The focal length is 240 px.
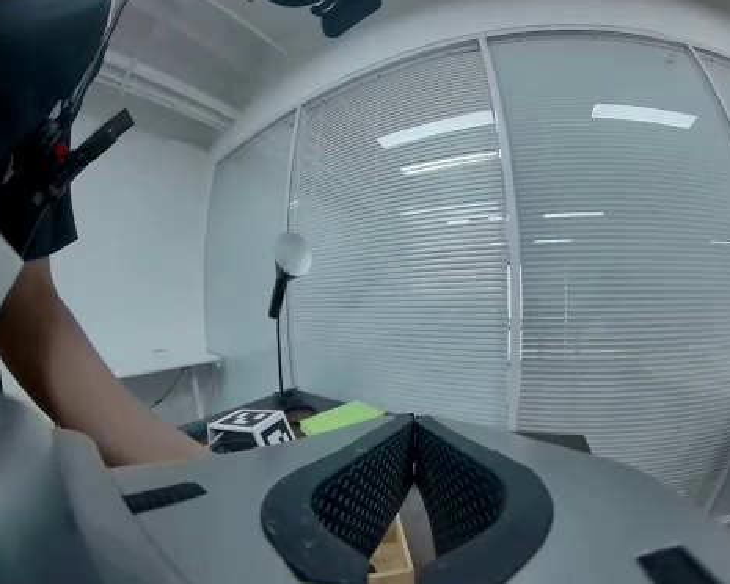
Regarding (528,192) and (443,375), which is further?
(443,375)

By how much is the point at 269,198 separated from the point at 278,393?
1051mm

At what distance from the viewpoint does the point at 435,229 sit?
81.3cm

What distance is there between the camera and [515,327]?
0.651 meters

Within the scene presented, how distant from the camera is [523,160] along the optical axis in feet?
2.080

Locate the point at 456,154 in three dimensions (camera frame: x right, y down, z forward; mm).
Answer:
(318, -519, 770)

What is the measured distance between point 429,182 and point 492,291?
1.531 ft

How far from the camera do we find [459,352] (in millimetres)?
760

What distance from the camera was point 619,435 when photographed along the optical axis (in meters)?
0.423

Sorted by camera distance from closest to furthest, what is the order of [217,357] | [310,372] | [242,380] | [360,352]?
[360,352] < [310,372] < [242,380] < [217,357]

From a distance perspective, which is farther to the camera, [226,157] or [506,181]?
[226,157]

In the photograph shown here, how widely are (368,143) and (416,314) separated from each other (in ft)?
2.576

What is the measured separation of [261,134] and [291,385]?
161.4 cm

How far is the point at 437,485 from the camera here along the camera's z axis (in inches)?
2.91

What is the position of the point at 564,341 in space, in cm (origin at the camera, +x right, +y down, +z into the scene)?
(61.1, 15.5, 56.5)

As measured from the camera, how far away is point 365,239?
0.977 m

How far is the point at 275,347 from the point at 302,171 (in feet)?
3.098

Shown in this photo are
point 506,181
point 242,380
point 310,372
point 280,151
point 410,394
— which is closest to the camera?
point 506,181

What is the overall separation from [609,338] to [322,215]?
4.056 feet

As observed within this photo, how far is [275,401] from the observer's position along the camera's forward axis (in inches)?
36.03

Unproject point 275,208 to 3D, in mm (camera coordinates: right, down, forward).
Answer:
(-511, -466, 1307)

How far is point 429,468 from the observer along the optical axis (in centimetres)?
8.1
